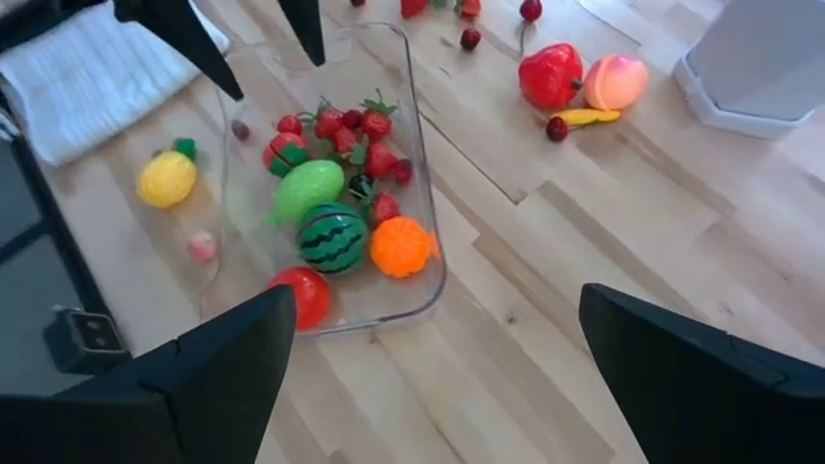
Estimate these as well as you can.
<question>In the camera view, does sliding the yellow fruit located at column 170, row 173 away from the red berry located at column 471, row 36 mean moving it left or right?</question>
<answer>left</answer>
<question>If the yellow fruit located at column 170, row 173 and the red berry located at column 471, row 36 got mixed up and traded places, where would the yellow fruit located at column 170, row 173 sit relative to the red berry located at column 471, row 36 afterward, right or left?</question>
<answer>right</answer>
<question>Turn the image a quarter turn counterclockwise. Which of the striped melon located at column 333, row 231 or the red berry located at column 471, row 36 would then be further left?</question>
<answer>the red berry</answer>
